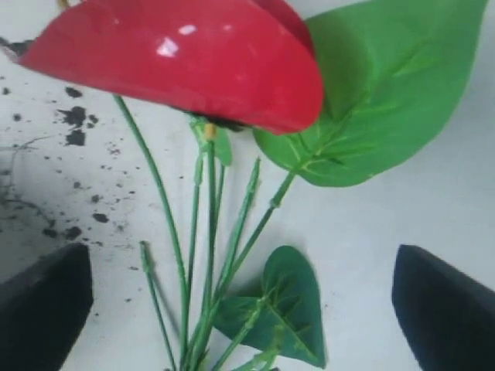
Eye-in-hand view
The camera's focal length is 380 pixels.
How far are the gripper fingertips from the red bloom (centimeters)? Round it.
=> Roughly 7 cm.
